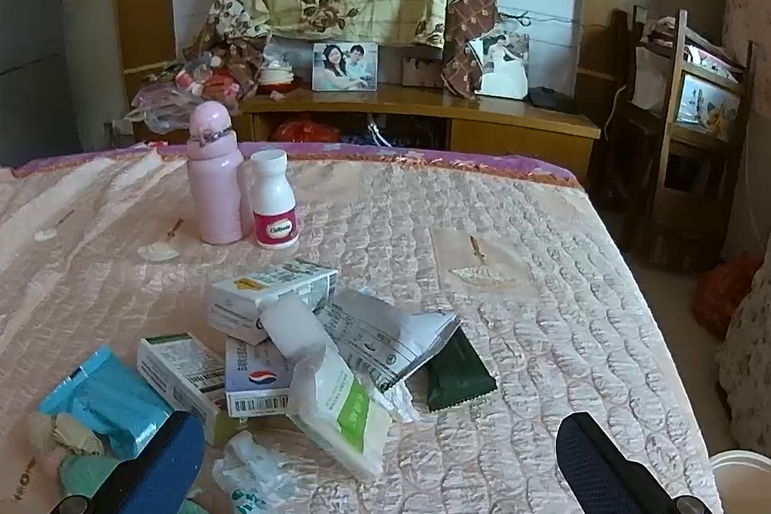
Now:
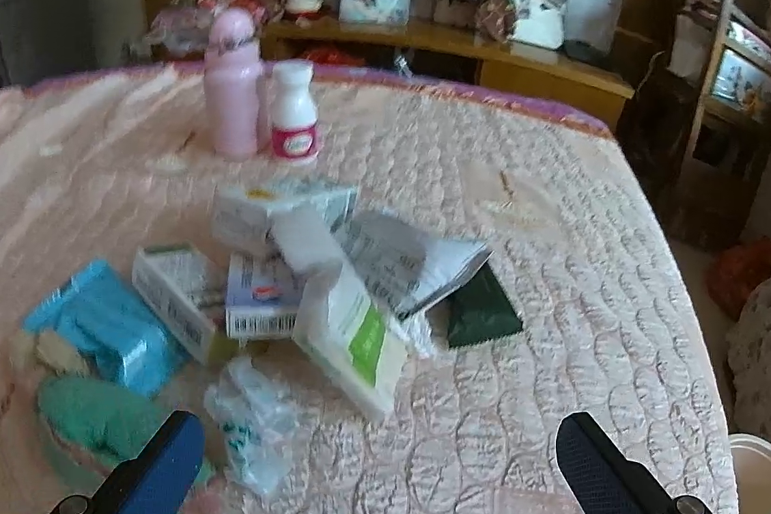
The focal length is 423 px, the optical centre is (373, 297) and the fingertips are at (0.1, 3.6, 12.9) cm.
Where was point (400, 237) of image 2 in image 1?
[377, 315]
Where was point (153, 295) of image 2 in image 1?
[158, 381]
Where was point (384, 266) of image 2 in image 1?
[364, 343]
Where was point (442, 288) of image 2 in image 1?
[418, 359]
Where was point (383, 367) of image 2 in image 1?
[370, 434]
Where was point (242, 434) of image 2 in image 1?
[249, 500]
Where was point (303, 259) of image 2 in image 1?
[291, 344]
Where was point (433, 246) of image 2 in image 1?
[407, 321]
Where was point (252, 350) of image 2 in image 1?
[252, 427]
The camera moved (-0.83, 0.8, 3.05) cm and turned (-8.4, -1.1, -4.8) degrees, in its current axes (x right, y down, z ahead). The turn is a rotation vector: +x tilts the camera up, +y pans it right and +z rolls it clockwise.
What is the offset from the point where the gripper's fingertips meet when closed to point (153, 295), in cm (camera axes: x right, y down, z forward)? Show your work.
Same point in image 1: (158, 381)
Lens distortion: too large to triangulate
Estimated depth ≈ 24.8 cm
Right of the camera ≈ -14.3 cm
Down from the camera ≈ -0.1 cm
From the fingertips = (right, down, depth) - fingertips = (-14.3, -0.1, 24.8) - (0.1, 3.6, 12.9) = (-14.4, -3.7, 11.9) cm
Between the fingers? no
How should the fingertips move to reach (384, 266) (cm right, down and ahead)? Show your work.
Same point in image 1: (364, 343)
Lens distortion: small
Without the rotation = (364, 343) rotated by (8.4, 1.1, 4.8) degrees = (371, 280)
Disparity in y = 280 - 266 = 14 px
Pixels from centre = 280 - 297 = -17 px
Depth = (focal length · move down - pixels from centre · move ahead) / disparity = (423 · 0.8 - (-17) · 3.05) / 14 = (338.4 - (-51.85)) / 14 = 390.25 / 14 = 27.9 cm
Right of the camera = (x - centre x) · depth / focal length = (384 - 373) · 27.9 / 423 = 0.7 cm
Down from the camera = (y - centre y) · depth / focal length = (266 - 297) · 27.9 / 423 = -2.0 cm
From the fingertips = (right, down, depth) - fingertips = (0.7, -2.0, 27.9) - (0.1, 3.6, 12.9) = (0.6, -5.6, 15.0) cm
Between the fingers? no
